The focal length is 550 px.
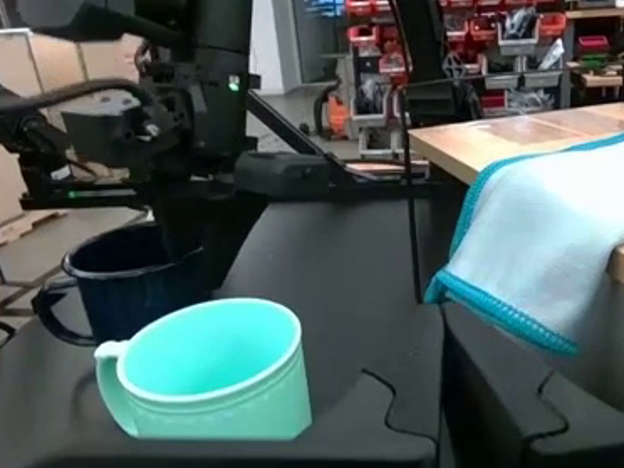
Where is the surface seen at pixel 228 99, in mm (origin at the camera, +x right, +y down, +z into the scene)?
(-50, -83, 347)

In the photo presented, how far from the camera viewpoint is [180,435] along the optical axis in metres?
0.24

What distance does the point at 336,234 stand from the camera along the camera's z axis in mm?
632

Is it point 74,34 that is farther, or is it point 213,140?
point 213,140

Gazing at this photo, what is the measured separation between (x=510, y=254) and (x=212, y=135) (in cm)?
20.1

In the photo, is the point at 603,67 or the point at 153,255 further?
the point at 603,67

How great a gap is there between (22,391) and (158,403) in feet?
0.80

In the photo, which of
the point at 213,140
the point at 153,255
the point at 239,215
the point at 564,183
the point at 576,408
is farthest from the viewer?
the point at 153,255

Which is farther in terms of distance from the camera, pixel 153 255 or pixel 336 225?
pixel 336 225

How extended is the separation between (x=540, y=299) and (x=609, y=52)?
8.247 feet

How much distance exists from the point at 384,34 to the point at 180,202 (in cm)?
205.6

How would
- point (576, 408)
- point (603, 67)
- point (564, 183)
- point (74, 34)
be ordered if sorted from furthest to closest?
point (603, 67)
point (74, 34)
point (564, 183)
point (576, 408)

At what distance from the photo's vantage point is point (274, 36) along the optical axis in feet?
15.57

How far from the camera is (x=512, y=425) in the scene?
2.36 inches

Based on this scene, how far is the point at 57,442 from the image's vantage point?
1.208ft

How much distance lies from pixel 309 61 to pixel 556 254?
4897mm

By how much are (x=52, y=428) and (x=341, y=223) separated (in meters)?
0.37

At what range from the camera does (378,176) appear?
75.0cm

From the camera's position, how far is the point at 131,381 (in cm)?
26.0

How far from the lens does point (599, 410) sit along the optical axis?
0.06m

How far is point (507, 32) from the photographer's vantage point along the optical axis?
192.2cm

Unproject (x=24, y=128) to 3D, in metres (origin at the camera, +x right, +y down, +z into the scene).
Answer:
(-0.404, -0.150, 0.828)

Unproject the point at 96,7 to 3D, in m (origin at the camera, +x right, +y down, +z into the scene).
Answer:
(-0.108, -0.115, 0.290)
